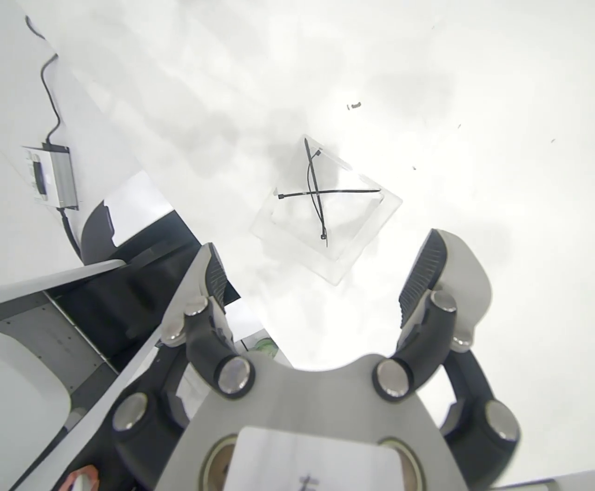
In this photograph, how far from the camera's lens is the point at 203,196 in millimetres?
222

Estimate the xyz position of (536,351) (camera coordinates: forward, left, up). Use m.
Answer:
(0.225, -0.241, -0.132)

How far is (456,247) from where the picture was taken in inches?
3.41

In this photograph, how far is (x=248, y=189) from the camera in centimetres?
21.5

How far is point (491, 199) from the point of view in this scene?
0.191 m

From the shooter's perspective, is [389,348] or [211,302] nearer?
[211,302]

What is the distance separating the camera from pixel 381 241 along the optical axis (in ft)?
0.703

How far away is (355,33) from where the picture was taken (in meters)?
0.170

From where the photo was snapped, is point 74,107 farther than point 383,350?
Yes

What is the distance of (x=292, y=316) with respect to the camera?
0.252m

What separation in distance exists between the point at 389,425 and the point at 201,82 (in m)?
0.262

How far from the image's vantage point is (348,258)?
0.733 ft

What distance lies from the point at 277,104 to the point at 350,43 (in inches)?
3.03

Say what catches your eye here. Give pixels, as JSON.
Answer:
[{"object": "grey power adapter", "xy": [51, 175]}]

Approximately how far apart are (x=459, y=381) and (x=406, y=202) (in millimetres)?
160

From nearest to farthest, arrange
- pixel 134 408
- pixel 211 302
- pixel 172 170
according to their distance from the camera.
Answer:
pixel 134 408 → pixel 211 302 → pixel 172 170

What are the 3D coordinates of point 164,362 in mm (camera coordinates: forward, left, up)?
(71, 52, -46)

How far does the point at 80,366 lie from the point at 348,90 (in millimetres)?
705
